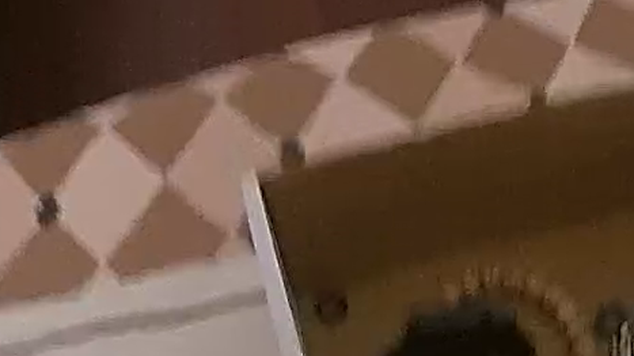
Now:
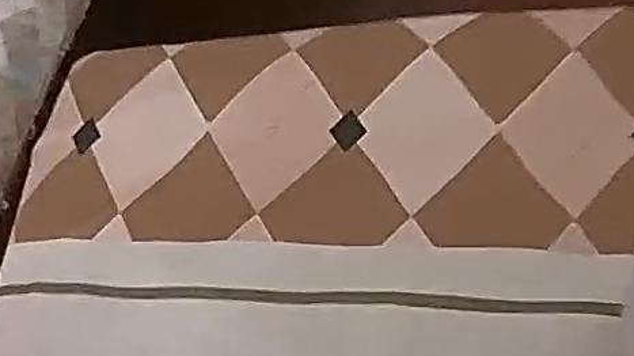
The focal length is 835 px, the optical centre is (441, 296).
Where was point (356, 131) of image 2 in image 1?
[53, 208]
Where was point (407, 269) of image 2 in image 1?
[105, 304]
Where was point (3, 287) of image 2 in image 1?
out of view
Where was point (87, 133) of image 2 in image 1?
out of view
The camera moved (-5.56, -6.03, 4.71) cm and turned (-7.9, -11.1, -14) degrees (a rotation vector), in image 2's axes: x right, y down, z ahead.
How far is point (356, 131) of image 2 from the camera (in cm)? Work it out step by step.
Same point in image 1: (53, 208)
Lens distortion: too large to triangulate
Depth by eye ≈ 33.2 cm
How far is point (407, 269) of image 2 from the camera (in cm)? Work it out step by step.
Same point in image 1: (105, 304)
Lens distortion: too large to triangulate
Depth by eye ≈ 30.2 cm
